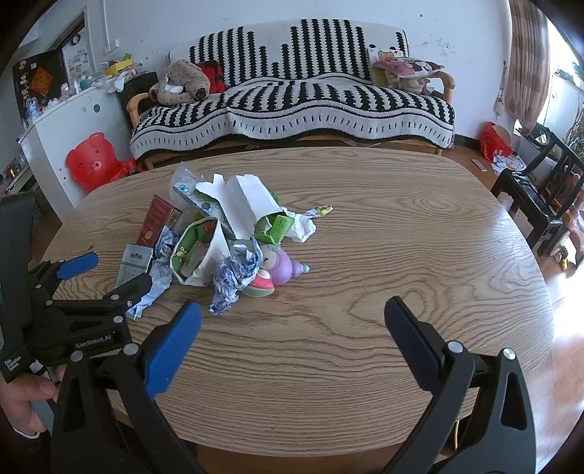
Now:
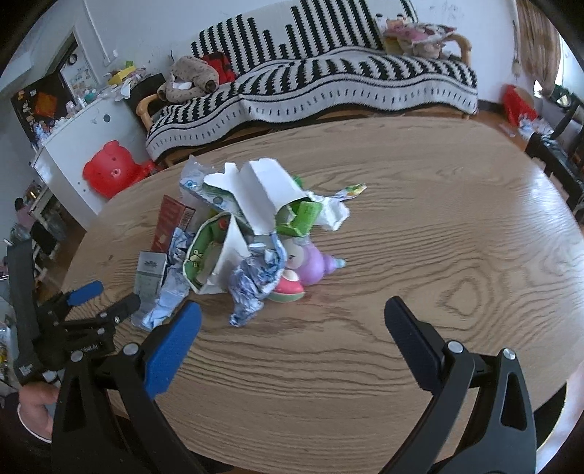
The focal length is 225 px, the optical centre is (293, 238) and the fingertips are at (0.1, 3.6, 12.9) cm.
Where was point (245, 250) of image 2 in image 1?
[226, 251]
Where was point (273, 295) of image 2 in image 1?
[248, 289]
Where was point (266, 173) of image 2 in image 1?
[249, 188]
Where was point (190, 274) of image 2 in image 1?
[176, 268]
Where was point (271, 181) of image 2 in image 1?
[253, 195]
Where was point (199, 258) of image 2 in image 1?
[185, 255]
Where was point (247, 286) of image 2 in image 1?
[230, 278]
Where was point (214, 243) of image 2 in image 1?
[199, 242]
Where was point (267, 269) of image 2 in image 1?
[247, 266]
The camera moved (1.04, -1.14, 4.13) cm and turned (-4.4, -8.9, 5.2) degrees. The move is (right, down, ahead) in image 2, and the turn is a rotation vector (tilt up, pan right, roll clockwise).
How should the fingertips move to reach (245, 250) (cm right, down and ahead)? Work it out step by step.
In image 1: (226, 251)
Lens distortion: small
Without the rotation = (226, 251) rotated by (4.4, 8.9, -5.2) degrees = (263, 238)
Disparity in x = 263 - 245 = 18 px
Pixels from centre = 263 - 293 = -30 px
Depth = (focal length · move right - pixels from centre · move ahead) / disparity = (225 · 1.04 - (-30) · 4.13) / 18 = (234 - (-123.9)) / 18 = 357.9 / 18 = 19.9 cm
Right of the camera = (x - centre x) · depth / focal length = (245 - 293) · 19.9 / 225 = -4.2 cm
Down from the camera = (y - centre y) · depth / focal length = (250 - 238) · 19.9 / 225 = 1.1 cm
From the fingertips = (right, down, depth) - fingertips = (-4.2, 1.1, 19.9) - (0.1, 3.6, 12.9) = (-4.3, -2.5, 7.0) cm
Between the fingers? no
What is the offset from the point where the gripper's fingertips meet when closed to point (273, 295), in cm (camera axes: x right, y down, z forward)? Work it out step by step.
In image 1: (248, 289)
Lens distortion: small
Without the rotation = (248, 289) rotated by (4.4, 8.9, -5.2) degrees = (288, 273)
Disparity in y = 273 - 295 = -22 px
Pixels from centre = 273 - 238 = 35 px
Depth = (focal length · move down - pixels from centre · move ahead) / disparity = (225 · (-1.14) - 35 · 4.13) / (-22) = (-256.5 - 144.55) / (-22) = -401.05 / (-22) = 18.2 cm
Right of the camera = (x - centre x) · depth / focal length = (273 - 293) · 18.2 / 225 = -1.6 cm
Down from the camera = (y - centre y) · depth / focal length = (295 - 238) · 18.2 / 225 = 4.6 cm
From the fingertips = (right, down, depth) - fingertips = (-1.6, 4.6, 18.2) - (0.1, 3.6, 12.9) = (-1.7, 1.0, 5.3) cm
Between the fingers? no
